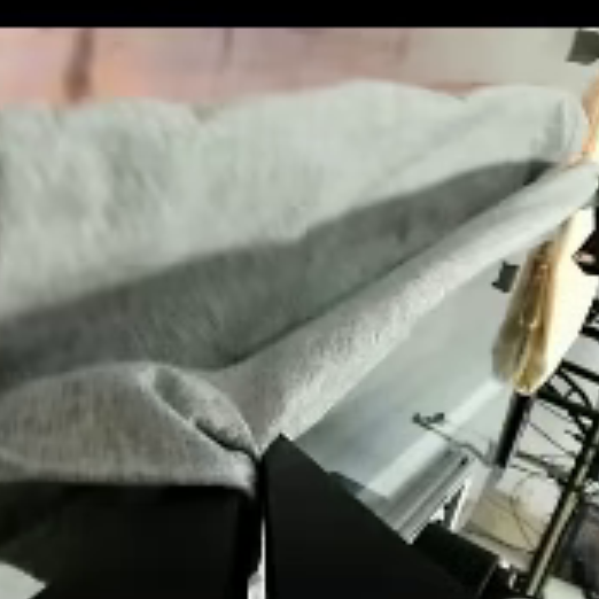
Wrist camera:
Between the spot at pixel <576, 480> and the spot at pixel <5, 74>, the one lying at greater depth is the spot at pixel <576, 480>.
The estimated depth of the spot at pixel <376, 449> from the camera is 26.5 inches.
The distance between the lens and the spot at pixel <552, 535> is 119.3 inches.
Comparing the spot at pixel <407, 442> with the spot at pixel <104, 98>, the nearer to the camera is the spot at pixel <104, 98>.
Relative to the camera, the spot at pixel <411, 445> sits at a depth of 29.9 inches.
